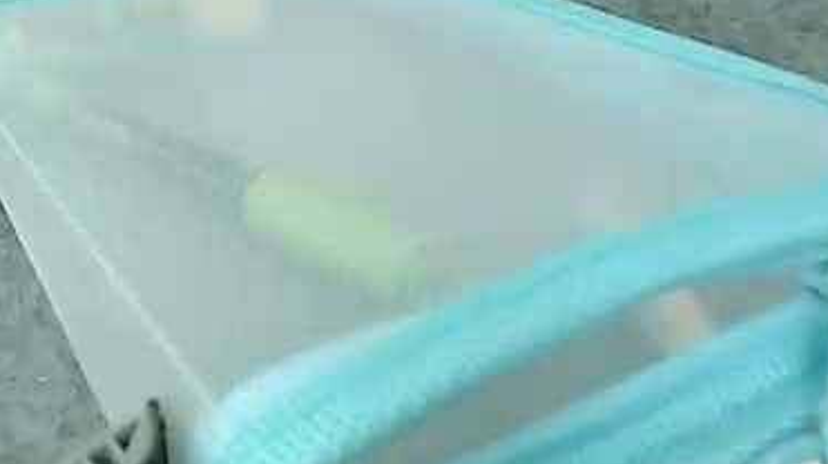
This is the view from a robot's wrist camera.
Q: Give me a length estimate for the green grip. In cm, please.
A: 3.9 centimetres
